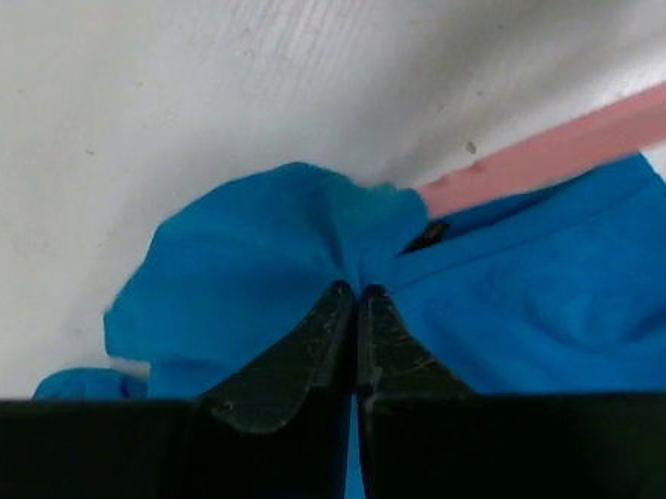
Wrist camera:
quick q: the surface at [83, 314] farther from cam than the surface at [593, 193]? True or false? True
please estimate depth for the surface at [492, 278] ~27 centimeters
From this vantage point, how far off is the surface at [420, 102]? ~26 centimeters
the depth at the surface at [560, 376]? ~27 centimeters
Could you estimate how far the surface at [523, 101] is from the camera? ~26 centimeters
